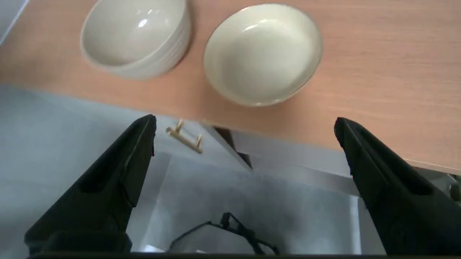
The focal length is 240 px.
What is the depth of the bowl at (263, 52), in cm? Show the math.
Physical span ≈ 14.4 cm
Edge pixels: (222, 94), (303, 13)
Span in pixels = √((303 - 222)² + (94 - 13)²) = 115 px
Depth = focal length · physical span / span in pixels = 240 · 14.4 / 115 = 30.1 cm
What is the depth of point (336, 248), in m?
0.810
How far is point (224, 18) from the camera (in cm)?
36.8
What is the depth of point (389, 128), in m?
0.242
